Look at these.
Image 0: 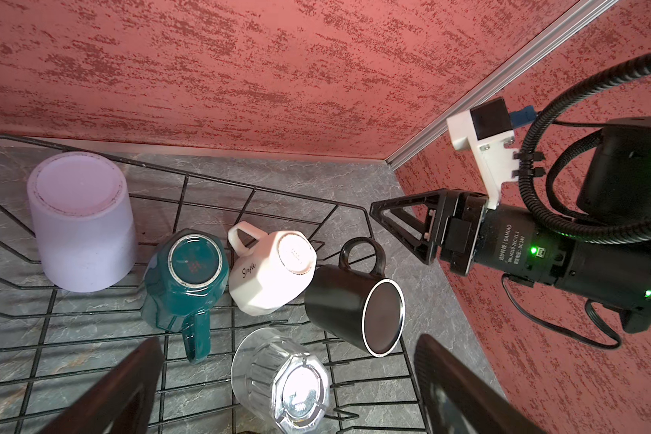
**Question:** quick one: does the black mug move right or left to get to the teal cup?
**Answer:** left

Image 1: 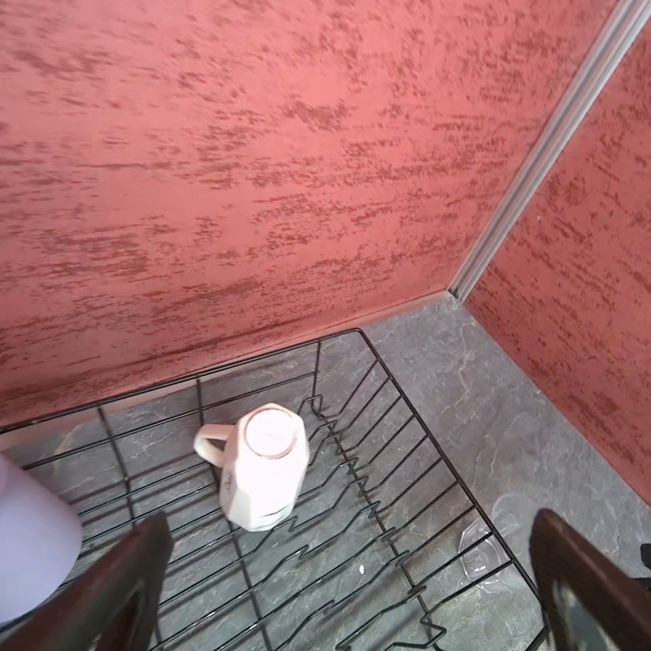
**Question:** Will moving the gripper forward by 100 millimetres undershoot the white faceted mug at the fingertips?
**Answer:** Yes

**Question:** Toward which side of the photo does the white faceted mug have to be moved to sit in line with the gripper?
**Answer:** right

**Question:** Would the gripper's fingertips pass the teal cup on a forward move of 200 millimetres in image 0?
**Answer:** Yes

